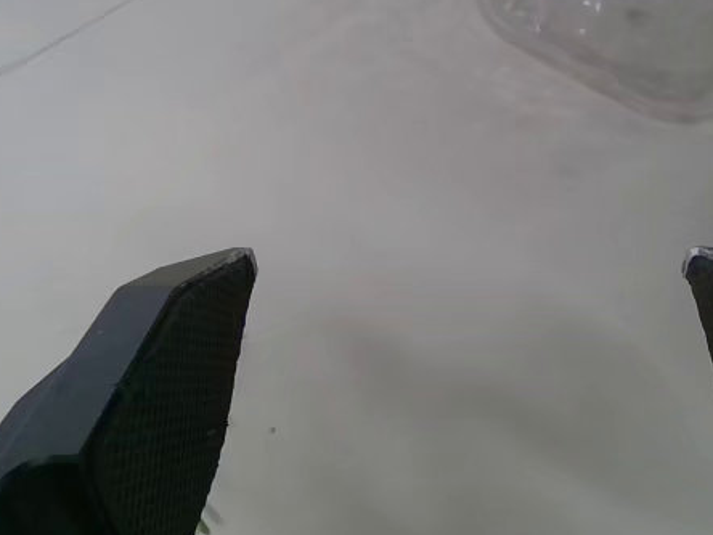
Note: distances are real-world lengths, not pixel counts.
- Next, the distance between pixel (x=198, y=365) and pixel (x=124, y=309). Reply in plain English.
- About 1.1 cm.
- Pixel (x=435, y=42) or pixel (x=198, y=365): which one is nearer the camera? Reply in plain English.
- Looks like pixel (x=198, y=365).
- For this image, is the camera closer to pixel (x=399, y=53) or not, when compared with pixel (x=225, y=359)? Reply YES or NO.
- NO.
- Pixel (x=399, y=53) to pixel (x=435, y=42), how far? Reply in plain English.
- About 2.1 cm, straight-line.
